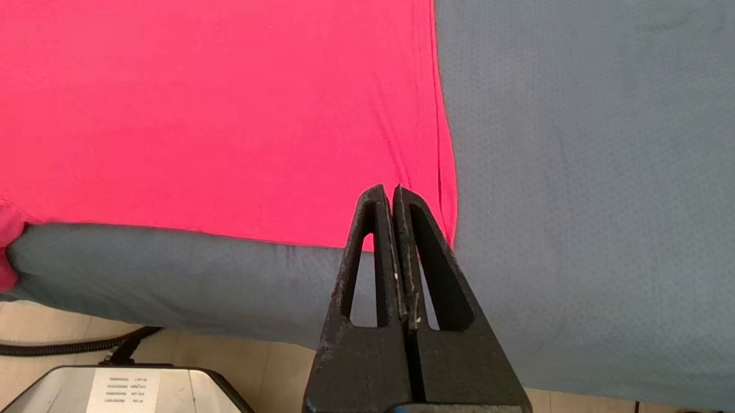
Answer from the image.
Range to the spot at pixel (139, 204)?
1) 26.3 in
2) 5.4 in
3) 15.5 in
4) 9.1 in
3
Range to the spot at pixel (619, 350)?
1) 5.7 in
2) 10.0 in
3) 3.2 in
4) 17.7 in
4
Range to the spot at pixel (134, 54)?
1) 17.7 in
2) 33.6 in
1
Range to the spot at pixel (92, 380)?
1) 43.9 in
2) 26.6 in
2
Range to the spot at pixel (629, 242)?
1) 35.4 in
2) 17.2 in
2
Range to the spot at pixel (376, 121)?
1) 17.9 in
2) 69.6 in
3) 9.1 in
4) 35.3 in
1
